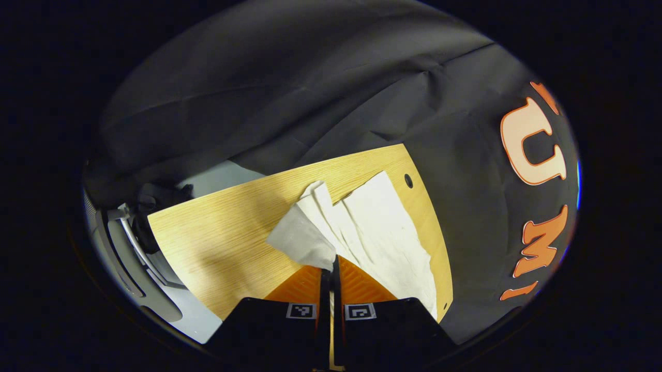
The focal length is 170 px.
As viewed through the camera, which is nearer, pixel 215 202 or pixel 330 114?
pixel 215 202

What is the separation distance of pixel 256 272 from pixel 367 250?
8.74 inches

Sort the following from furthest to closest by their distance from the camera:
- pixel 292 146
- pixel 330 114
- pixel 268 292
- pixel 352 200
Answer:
pixel 292 146 → pixel 330 114 → pixel 352 200 → pixel 268 292

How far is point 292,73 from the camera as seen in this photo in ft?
1.119

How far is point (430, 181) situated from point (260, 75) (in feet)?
2.462

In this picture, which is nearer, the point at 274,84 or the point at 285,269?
the point at 285,269

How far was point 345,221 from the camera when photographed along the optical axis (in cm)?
30.7

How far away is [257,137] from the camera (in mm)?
647

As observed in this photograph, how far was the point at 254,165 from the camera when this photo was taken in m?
0.874

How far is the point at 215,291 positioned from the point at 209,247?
6.8 cm

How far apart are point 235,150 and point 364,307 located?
81.9 cm

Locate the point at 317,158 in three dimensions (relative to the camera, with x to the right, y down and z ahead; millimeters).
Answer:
(-55, -158, 719)

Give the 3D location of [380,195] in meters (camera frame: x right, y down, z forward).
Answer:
(0.124, 0.015, 0.396)

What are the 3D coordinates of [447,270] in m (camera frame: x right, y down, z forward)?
(0.565, 0.445, 0.553)

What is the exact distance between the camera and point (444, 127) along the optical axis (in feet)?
1.566

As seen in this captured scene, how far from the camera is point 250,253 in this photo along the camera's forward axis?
0.186 meters

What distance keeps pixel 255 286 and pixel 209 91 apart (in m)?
0.500

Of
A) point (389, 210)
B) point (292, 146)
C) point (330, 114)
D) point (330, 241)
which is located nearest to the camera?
point (330, 241)

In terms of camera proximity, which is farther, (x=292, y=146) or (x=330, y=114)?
(x=292, y=146)

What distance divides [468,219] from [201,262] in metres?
0.822

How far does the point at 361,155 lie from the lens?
0.421m

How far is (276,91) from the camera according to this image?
1.332ft

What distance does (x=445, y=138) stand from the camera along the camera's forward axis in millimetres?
496
